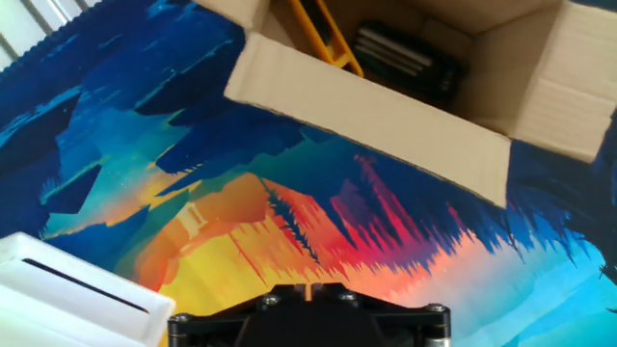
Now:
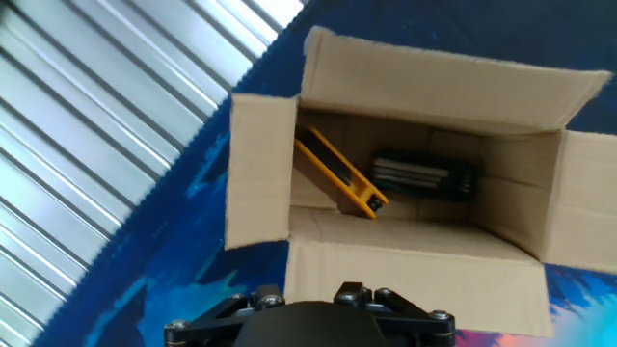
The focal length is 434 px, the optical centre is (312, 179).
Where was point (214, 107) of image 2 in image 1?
out of view
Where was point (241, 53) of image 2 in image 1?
out of view
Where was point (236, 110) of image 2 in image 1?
out of view
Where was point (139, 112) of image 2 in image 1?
out of view
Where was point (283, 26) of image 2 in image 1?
out of view
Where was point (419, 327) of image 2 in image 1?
on the gripper
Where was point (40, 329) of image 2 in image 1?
out of view
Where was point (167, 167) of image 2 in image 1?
out of view
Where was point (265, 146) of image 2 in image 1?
out of view
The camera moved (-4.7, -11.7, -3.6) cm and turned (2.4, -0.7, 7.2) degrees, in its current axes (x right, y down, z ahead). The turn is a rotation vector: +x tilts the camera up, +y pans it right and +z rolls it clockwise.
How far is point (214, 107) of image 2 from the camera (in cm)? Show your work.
In image 1: out of view, so can't triangulate
Depth by eye ≈ 45.5 cm
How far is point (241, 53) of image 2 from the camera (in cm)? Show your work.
In image 1: out of view, so can't triangulate
Depth by eye ≈ 45.2 cm
